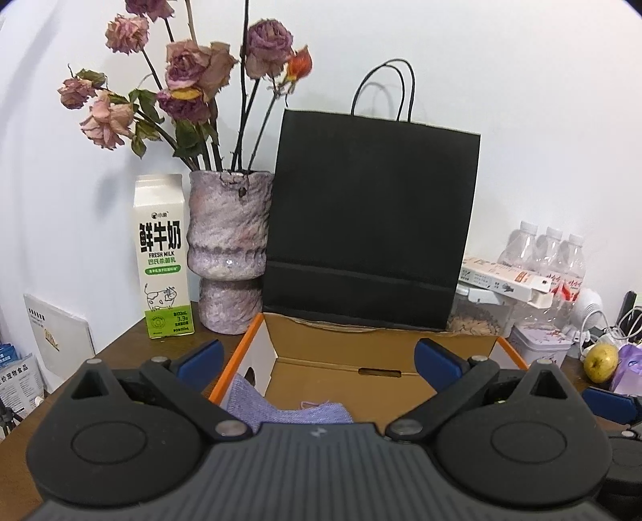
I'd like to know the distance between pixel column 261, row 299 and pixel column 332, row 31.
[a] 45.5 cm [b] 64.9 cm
a
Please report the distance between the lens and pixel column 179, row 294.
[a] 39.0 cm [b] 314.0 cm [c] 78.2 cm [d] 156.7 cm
a
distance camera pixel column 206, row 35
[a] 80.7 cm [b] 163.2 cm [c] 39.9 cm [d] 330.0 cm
c
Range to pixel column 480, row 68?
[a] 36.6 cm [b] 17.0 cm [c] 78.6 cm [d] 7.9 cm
a
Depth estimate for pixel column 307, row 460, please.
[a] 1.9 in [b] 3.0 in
a
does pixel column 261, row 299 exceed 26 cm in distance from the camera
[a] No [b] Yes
b
